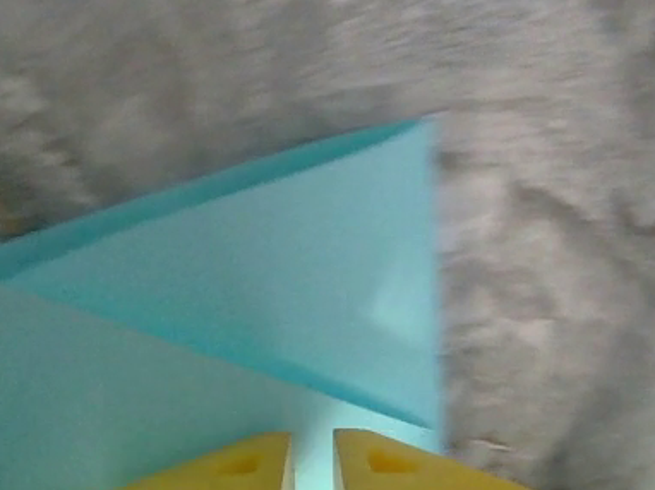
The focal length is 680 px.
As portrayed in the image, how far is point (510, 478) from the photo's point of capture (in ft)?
0.53

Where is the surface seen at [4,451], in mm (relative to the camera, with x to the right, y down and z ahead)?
(-32, 21, 67)

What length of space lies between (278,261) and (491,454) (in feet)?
0.28

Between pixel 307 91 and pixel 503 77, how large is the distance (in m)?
0.05

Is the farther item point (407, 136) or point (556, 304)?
point (556, 304)

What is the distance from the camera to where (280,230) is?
0.10 m

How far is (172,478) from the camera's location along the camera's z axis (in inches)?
2.98

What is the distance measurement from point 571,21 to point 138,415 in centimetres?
11.3

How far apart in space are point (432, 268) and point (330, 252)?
2.9cm

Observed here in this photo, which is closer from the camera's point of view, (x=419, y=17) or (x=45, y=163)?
(x=45, y=163)

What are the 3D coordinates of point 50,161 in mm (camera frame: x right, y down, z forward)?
(-33, -10, 77)

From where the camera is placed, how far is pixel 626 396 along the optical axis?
0.630 ft

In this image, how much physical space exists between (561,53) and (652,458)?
141 millimetres

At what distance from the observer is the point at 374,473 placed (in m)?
0.08

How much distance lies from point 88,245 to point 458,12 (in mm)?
74

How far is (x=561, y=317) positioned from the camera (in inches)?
6.29

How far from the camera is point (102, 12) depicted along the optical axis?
77 mm

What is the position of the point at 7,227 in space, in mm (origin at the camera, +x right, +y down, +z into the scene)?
(-37, -2, 76)

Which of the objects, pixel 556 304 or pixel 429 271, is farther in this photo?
pixel 556 304

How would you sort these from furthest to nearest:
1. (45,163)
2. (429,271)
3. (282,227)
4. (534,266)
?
(534,266), (429,271), (282,227), (45,163)

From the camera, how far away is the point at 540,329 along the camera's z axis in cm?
15.5

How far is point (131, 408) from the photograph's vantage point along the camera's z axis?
0.239ft

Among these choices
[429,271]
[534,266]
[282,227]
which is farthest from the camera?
[534,266]
